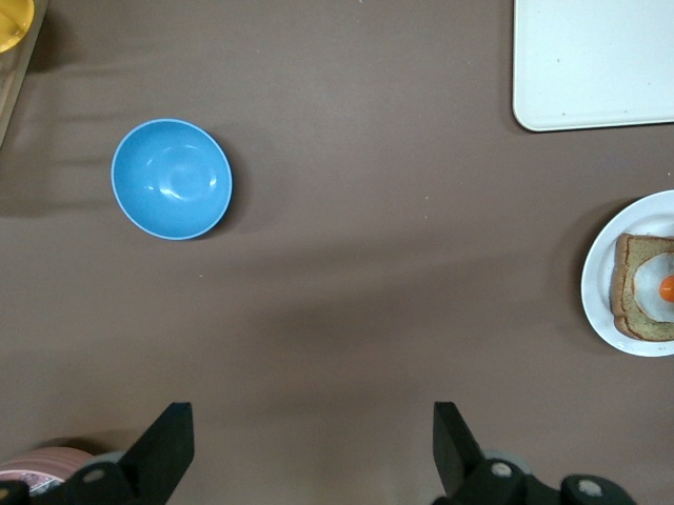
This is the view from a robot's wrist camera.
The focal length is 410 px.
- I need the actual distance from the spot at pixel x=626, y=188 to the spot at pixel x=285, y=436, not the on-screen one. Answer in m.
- 0.568 m.
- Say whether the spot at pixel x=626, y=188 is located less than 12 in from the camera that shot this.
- No.
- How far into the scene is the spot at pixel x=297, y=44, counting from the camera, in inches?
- 18.8 in.
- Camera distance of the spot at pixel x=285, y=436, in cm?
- 58.3 cm.
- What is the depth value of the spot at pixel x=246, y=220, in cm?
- 51.9 cm.
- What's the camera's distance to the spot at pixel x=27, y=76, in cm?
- 47.9 cm.
